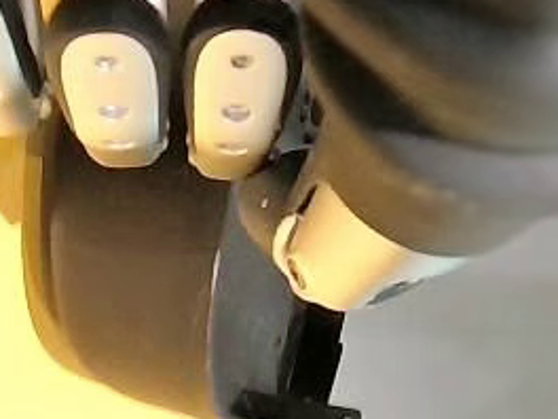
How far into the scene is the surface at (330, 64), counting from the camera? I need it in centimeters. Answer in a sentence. I'd estimate 6.2 cm.
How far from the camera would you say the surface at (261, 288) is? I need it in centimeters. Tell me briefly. About 20.5 cm.
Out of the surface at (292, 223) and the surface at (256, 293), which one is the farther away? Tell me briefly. Probably the surface at (256, 293).
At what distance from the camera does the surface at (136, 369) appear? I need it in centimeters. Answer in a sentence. That's 15.0 cm.
